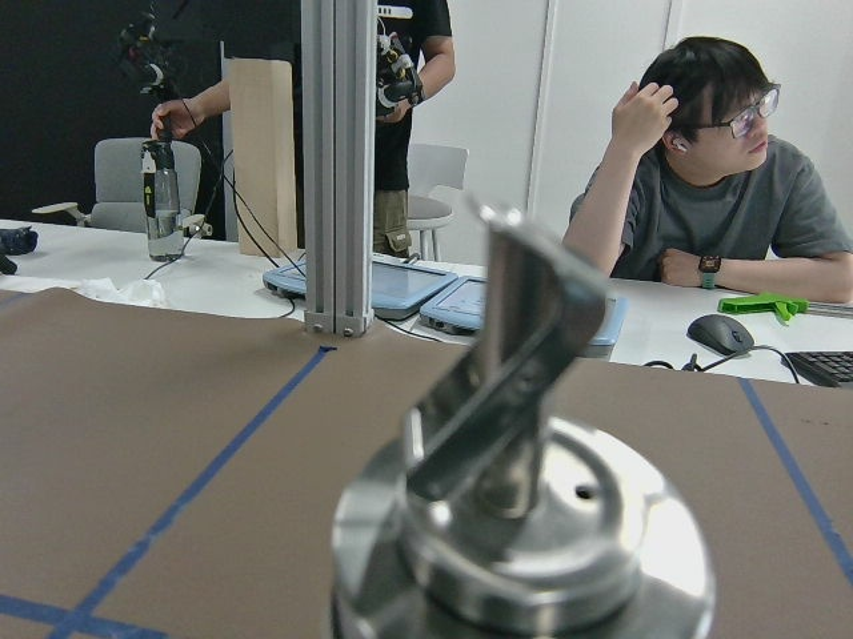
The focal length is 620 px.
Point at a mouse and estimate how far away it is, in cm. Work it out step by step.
Position in the image: (721, 333)
Edges: (695, 320), (750, 347)
Size in pixels = sqrt((750 - 695)^2 + (347 - 320)^2) = 61 px
Real size: about 9.1 cm
Distance = focal length * real size / size in pixels = 620 * 9.1 / 61 = 92.5 cm
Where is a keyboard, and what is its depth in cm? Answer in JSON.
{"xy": [821, 366], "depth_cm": 83.5}
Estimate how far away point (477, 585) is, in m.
0.148
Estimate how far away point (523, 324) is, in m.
0.139
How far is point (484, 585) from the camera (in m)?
0.148
